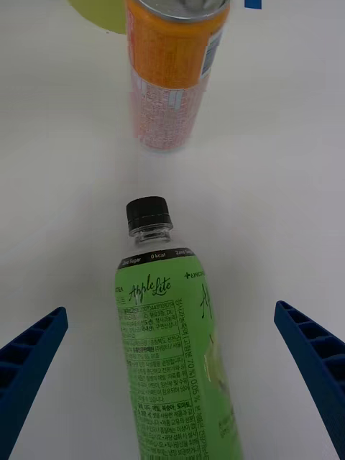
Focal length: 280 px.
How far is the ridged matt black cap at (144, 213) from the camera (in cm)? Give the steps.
True size: about 2.9 cm
Edge pixels: (127, 215), (168, 211)
Size in the image = sqrt((168 - 127)^2 + (215 - 211)^2) = 41 px
Depth = focal length * true size / size in the image = 280 * 2.9 / 41 = 19.8 cm
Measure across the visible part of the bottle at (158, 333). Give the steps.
True size: about 5.9 cm
Edge pixels: (123, 340), (214, 324)
Size in the image = sqrt((214 - 123)^2 + (340 - 324)^2) = 92 px
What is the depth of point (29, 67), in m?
0.257
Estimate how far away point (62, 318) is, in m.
0.140
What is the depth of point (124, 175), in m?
0.247
